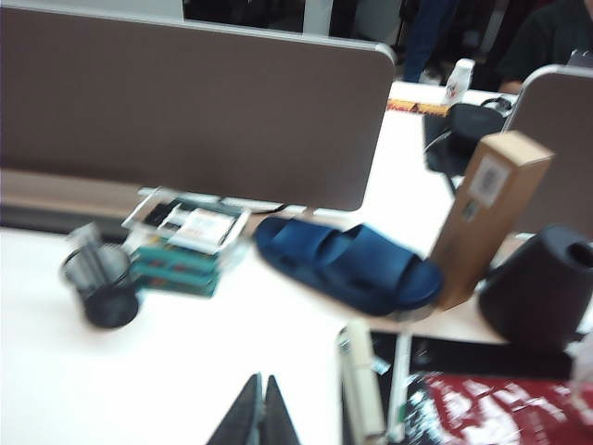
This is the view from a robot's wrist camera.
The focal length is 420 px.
What's the z-distance of the dark cup near (107,296) from the camera?
The depth is 57.5 centimeters.
How far does the blue slipper extend at its longest?
That's around 32.3 centimeters.
The blue slipper — how wide is it in reality?
That'd be about 12.5 centimeters.
How long would a straight line from the blue slipper near (357,266) to the dark cup near (107,296) be?
About 35.2 centimeters.
how far away is the blue slipper from the camera in this shot
It's about 63.1 centimeters away.
